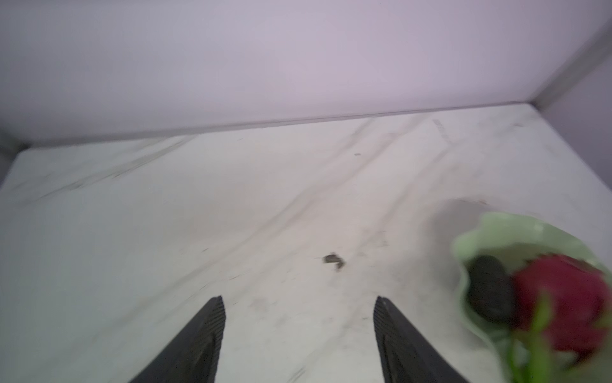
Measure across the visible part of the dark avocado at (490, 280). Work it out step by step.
Real span ≈ 8.5 cm
Edge pixels: (489, 322), (492, 256)
Span in pixels = √((492 − 489)² + (322 − 256)²) = 66 px
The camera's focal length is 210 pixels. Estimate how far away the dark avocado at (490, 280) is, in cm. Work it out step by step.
Distance = focal length × real span ÷ span in pixels = 210 × 8.5 ÷ 66 = 27.0 cm
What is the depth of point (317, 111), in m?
0.474
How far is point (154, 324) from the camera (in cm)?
27.7
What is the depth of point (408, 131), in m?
0.475
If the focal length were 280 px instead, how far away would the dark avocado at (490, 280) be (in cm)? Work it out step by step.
Distance = focal length × real span ÷ span in pixels = 280 × 8.5 ÷ 66 = 36.1 cm
